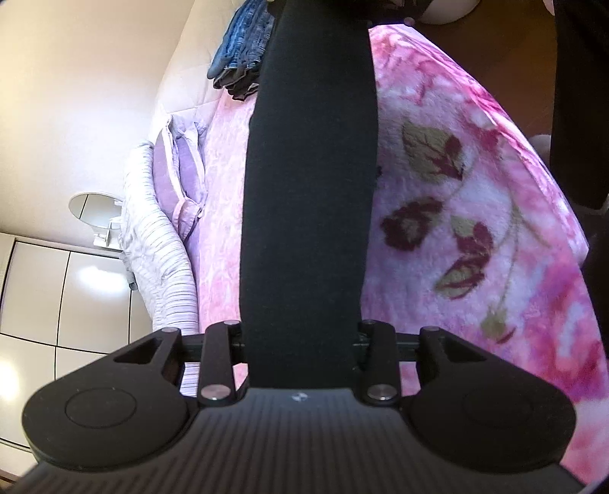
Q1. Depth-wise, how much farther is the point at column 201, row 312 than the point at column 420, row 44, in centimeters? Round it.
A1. About 57 centimeters.

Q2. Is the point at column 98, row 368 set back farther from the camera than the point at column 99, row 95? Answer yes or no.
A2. No.

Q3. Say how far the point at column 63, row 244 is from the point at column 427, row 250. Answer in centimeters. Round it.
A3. About 227 centimeters.

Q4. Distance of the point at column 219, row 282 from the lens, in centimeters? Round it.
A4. About 70 centimeters.

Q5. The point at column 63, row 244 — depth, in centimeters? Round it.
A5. About 154 centimeters.

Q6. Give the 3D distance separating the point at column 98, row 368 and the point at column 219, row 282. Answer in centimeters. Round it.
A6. About 66 centimeters.

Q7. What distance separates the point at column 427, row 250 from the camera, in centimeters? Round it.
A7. About 20 centimeters.

